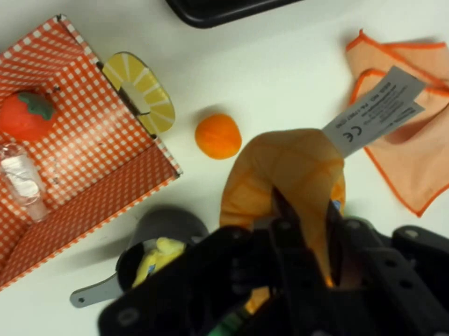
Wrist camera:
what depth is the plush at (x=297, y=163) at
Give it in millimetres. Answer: Maybe 157 mm.
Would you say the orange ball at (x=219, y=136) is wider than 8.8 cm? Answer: no
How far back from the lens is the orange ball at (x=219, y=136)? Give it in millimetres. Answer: Around 397 mm.
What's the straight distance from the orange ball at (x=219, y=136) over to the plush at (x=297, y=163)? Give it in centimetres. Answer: It's about 24.7 cm.
